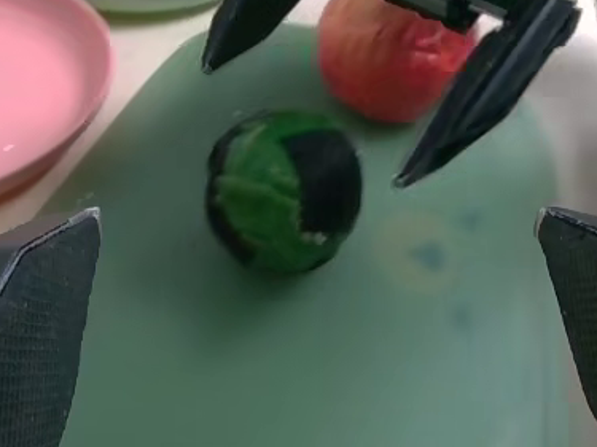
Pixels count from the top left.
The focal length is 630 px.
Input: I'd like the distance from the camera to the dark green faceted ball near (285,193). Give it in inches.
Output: 8.2 in
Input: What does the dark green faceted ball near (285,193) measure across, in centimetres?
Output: 5.6 cm
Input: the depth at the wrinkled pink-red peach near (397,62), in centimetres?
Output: 28.2 cm
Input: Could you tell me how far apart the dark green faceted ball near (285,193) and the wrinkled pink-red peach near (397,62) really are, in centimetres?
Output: 10.6 cm
